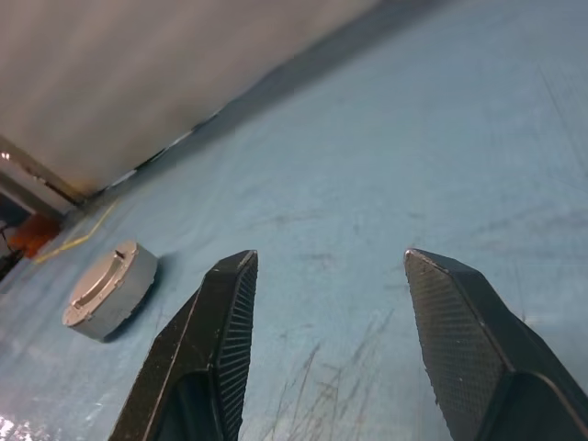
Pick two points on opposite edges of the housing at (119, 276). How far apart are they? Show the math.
Actual span ≈ 9.0 cm
Endpoints: (79, 332), (142, 246)
Apparent span = √((142 − 79)² + (332 − 246)²) = 107 px
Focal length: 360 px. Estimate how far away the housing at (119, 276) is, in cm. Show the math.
Distance = focal length × actual span ÷ apparent span = 360 × 9.0 ÷ 107 = 30.3 cm
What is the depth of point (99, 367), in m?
0.326
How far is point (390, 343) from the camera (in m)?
0.167
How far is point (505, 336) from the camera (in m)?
0.063
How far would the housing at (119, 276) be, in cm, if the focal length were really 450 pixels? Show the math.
Distance = focal length × actual span ÷ apparent span = 450 × 9.0 ÷ 107 = 37.9 cm
